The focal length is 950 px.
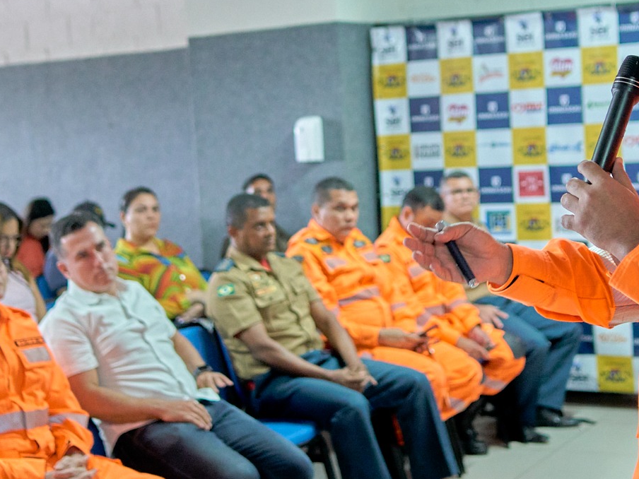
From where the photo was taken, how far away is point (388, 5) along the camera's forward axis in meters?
5.59

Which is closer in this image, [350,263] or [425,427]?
[425,427]

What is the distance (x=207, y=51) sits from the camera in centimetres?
552

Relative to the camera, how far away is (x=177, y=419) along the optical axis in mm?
3021

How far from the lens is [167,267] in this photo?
16.0ft

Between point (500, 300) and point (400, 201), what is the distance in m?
0.88

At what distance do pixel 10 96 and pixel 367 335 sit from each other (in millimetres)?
4485

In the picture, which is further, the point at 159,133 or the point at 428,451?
the point at 159,133

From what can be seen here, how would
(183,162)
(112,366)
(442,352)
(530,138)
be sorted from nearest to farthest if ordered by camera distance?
(112,366), (442,352), (530,138), (183,162)

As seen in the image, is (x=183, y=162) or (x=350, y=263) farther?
(x=183, y=162)

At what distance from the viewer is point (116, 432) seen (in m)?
3.04

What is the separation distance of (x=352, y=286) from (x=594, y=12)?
187 centimetres

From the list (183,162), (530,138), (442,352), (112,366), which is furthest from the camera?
(183,162)

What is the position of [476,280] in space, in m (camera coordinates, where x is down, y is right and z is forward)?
(0.06, 0.23, 1.41)

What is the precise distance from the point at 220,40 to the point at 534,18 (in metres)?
1.79

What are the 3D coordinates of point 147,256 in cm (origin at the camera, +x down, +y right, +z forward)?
(8, -88, 490)

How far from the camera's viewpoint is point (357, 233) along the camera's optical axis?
178 inches

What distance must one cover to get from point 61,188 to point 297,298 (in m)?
4.00

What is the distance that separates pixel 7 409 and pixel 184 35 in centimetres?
448

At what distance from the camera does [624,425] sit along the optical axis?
452 centimetres

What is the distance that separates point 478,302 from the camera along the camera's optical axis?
15.6ft

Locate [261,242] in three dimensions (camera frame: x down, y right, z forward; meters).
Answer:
(0.01, -0.23, 3.82)

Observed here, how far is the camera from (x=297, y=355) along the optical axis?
12.2 ft
